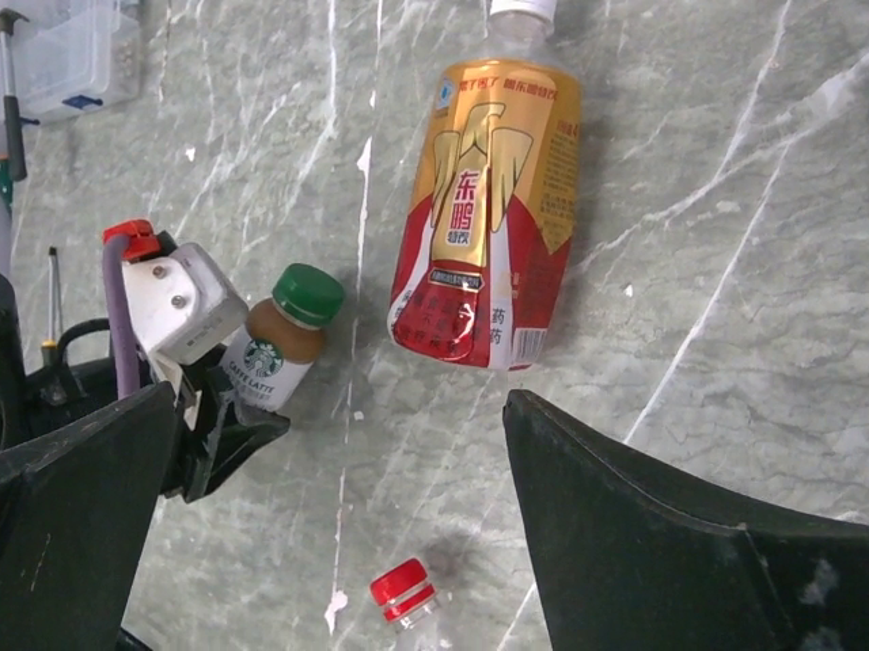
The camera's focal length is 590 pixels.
Q1. If I tell the robot to shift its gripper rightward in the camera frame, will that help it reach the bottle at [482, 258]?
A1. yes

Q2. Were the bottle at [482, 258] and the green cap at [307, 290] swapped, would the camera then see the green cap at [307, 290] to the left or right of the bottle at [482, 258]?
A2. right

